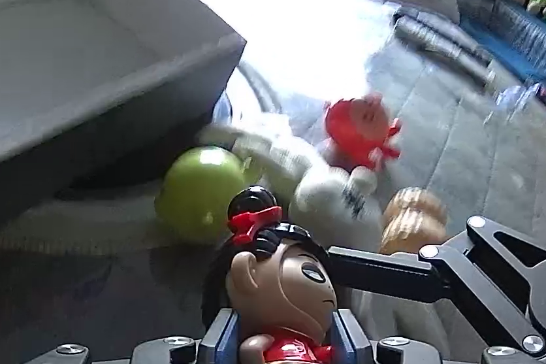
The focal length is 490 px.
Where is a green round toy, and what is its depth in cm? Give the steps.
Pixel: (197, 191)
Endpoints: (177, 235), (226, 150)
Size in pixels = sqrt((226 - 177)^2 + (235 - 150)^2) = 98 px
Physical size ≈ 4.9 cm
Depth = focal length * physical size / size in pixels = 490 * 4.9 / 98 = 24.5 cm
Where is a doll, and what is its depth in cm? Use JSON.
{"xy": [270, 270], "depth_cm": 15.0}
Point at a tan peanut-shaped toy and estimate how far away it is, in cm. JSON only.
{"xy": [415, 214], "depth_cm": 28.4}
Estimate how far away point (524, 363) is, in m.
0.087
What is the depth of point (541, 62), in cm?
190.6
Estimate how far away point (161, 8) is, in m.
0.350
